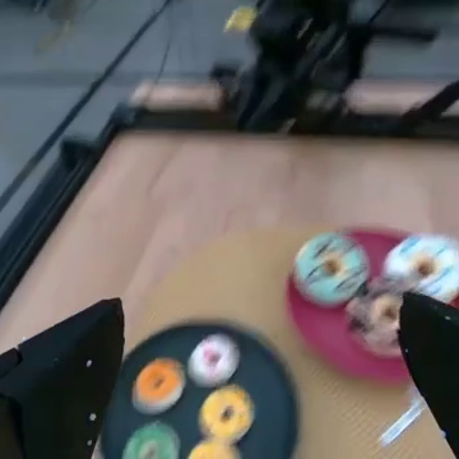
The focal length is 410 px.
* **the orange donut at column 161, row 378 relative to gripper:** left 7.1 centimetres, down 22.8 centimetres, forward 25.0 centimetres
* **the mint-green donut at column 332, row 269 horizontal side vs hand:** right
* **three-part fingertip move to the mint donut at column 156, row 439:** left 7.1 centimetres, down 25.6 centimetres, forward 19.9 centimetres
* **jaws-to-yellow-iced donut at column 226, row 412 translation:** left 0.5 centimetres, down 24.1 centimetres, forward 21.7 centimetres
* **forward reach from fingertips to the mint-green donut at column 332, row 269:** 33.5 centimetres
* **lateral correction for the black plate at column 263, row 378:** right 3.4 centimetres
